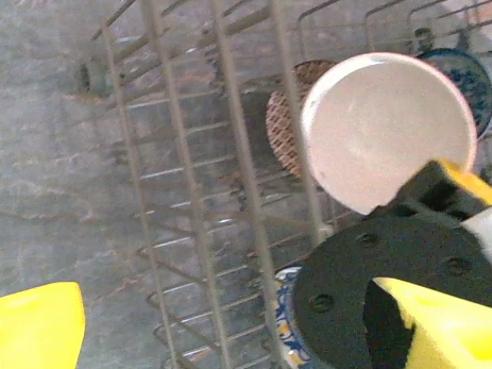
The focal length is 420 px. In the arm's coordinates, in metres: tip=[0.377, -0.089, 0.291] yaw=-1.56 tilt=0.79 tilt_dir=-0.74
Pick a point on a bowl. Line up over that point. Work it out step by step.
Bowl: at (384, 114)
Going straight down, the gripper lands at: (23, 220)
Error right in the picture ≈ 0.221 m
Error up in the picture ≈ 0.078 m
Picture right, in the arm's axes = (cos(yaw), sin(yaw)) = (cos(-1.56), sin(-1.56)) = (0.011, -1.000)
Picture up, in the arm's axes = (-sin(yaw), cos(yaw)) = (1.000, 0.011)
Move = error right × picture right + error up × picture up = 0.221 × (0.011, -1.000) + 0.078 × (1.000, 0.011) = (0.080, -0.220) m
New position = tip + move = (0.377, -0.089) + (0.080, -0.220) = (0.457, -0.309) m
Distance to move = √(0.080² + (-0.220)²) = 0.234 m
Already lined up (within 0.02 m)? 0.234 ≥ 0.02, so no
